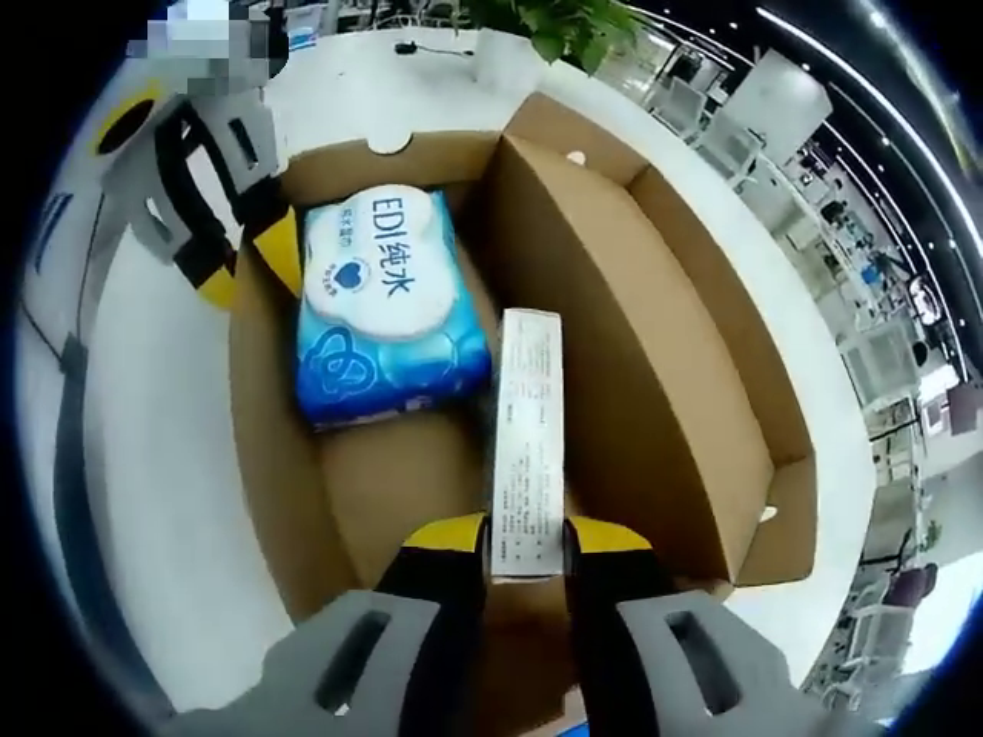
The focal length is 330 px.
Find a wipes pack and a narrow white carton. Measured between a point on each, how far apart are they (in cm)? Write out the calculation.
Wipes pack: at (390, 338), depth ≈ 13.5 cm
Narrow white carton: at (527, 479), depth ≈ 12.3 cm
Difference across the image ≈ 8.3 cm
Depth difference = 13.5 − 12.3 = 1.2 cm
Distance = √(difference across the image² + depth difference²) = √(8.3² + 1.2²) = 8.4 cm
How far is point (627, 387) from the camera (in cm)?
14.0
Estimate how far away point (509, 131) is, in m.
0.177
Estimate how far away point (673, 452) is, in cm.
12.3
